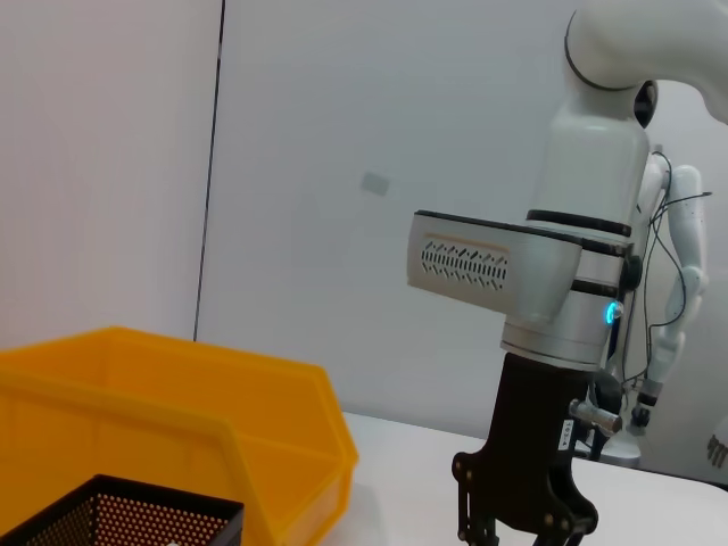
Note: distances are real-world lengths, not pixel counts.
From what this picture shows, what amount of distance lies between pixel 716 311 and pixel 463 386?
7.395ft

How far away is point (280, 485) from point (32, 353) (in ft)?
0.63

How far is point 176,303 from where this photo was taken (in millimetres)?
797

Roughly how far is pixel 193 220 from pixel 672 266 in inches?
80.31

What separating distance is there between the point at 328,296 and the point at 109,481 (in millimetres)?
497

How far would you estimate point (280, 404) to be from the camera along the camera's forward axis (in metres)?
0.50

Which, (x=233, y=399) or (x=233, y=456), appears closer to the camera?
(x=233, y=456)

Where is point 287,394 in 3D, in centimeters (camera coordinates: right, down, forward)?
(-5.0, 8.5, 49.8)

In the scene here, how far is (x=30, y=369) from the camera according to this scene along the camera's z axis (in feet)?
1.52

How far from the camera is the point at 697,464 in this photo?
2741 millimetres

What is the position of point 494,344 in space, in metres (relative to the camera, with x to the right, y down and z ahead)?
(0.151, 0.075, 0.761)

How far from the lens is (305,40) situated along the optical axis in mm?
775

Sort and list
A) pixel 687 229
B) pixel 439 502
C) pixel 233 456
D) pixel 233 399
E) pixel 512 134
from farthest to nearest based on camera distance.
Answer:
pixel 687 229
pixel 512 134
pixel 439 502
pixel 233 399
pixel 233 456

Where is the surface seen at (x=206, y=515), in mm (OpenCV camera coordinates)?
(-65, 104, 303)

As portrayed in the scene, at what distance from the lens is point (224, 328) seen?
2.738 ft

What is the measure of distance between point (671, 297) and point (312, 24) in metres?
1.79

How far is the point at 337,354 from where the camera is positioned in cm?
80.3

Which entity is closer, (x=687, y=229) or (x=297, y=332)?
(x=297, y=332)

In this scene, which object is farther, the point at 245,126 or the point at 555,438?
the point at 245,126

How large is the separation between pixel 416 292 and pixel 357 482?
245 mm

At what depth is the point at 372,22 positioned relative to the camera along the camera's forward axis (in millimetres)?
756

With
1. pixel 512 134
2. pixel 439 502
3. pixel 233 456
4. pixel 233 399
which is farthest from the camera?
pixel 512 134

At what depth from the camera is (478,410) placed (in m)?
0.77
